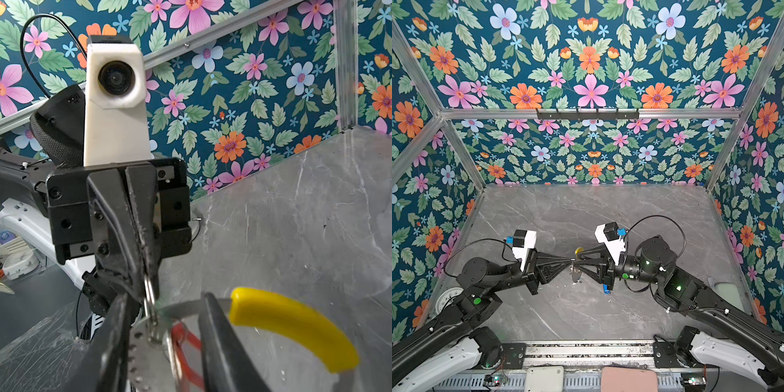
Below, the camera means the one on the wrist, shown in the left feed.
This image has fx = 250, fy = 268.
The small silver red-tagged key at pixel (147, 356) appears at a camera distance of 6.6 cm.
